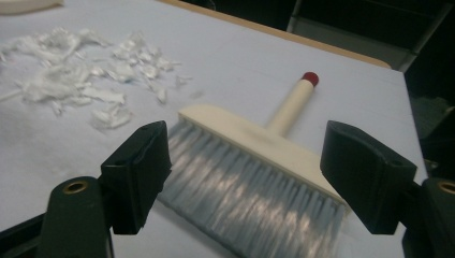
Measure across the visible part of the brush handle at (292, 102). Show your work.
True size ≈ 2.0 cm
Edge pixels: (286, 99), (302, 109)
Size in pixels = √((302 − 286)² + (109 − 99)²) = 19 px
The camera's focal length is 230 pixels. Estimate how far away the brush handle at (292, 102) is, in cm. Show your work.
Distance = focal length × true size / size in pixels = 230 × 2.0 / 19 = 24.2 cm
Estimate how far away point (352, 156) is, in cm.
8.0
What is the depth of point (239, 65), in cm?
33.1
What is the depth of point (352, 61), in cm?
39.2
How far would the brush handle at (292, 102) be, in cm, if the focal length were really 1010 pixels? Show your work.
Distance = focal length × true size / size in pixels = 1010 × 2.0 / 19 = 106.3 cm
